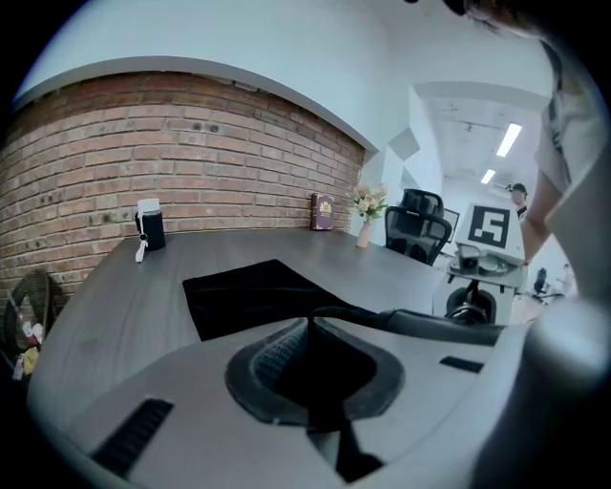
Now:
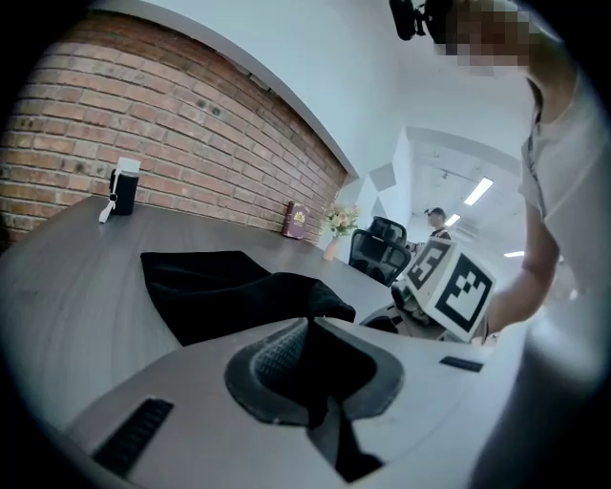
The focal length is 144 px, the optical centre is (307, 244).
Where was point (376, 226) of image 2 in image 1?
[408, 200]
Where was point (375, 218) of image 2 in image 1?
[406, 191]
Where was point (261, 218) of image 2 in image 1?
[287, 217]
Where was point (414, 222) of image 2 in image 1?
[449, 185]
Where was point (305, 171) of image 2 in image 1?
[321, 159]
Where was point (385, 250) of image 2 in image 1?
[422, 223]
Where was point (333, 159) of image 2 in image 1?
[346, 138]
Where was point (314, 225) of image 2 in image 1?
[342, 212]
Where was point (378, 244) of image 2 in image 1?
[414, 218]
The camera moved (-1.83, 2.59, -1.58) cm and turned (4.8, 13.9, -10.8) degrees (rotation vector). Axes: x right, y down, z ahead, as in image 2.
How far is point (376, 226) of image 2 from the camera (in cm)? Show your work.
Match in image 1: (408, 200)
Lens distortion: too large to triangulate
Estimated depth ≈ 106.1 cm
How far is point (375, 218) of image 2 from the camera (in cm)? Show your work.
Match in image 1: (406, 191)
Lens distortion: too large to triangulate
Estimated depth ≈ 109.4 cm
